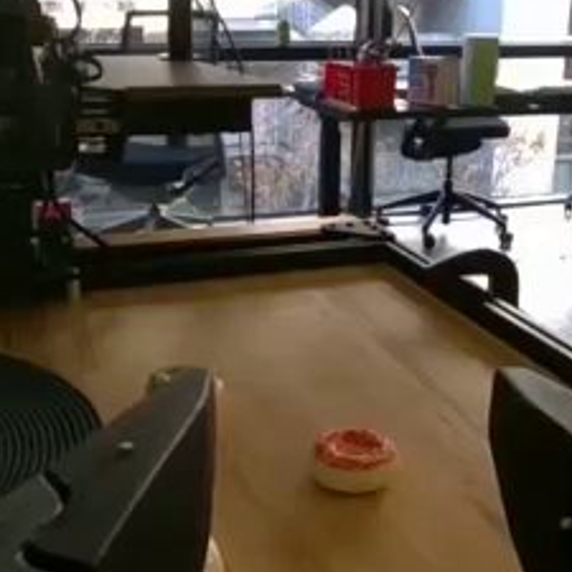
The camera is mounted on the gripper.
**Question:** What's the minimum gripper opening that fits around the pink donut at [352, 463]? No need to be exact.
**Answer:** 5 cm

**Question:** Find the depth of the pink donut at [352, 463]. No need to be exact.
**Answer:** 45 cm

